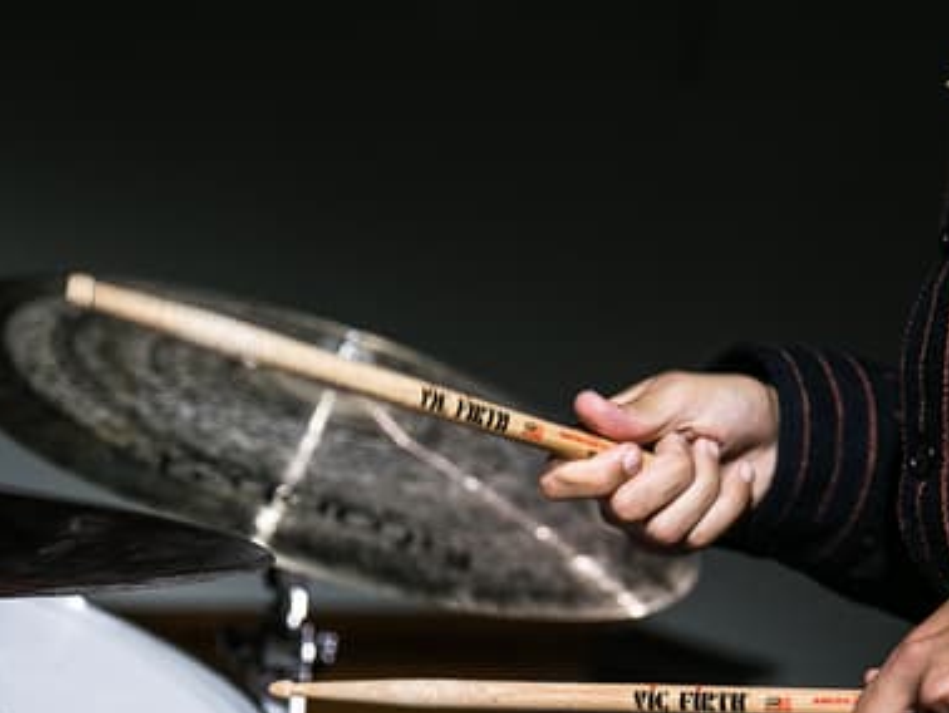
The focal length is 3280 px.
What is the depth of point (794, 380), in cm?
157.7
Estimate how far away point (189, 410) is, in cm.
233.0
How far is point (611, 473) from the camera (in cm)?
151.2
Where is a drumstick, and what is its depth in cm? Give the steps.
Position in the image: (583, 699)
Endpoints: (272, 689), (854, 704)
Span in the image = √((854 - 272)² + (704 - 689)²) = 582 px
Real span ≈ 25.2 cm
Depth = focal length · real span / span in the image = 3280 · 25.2 / 582 = 142.0 cm
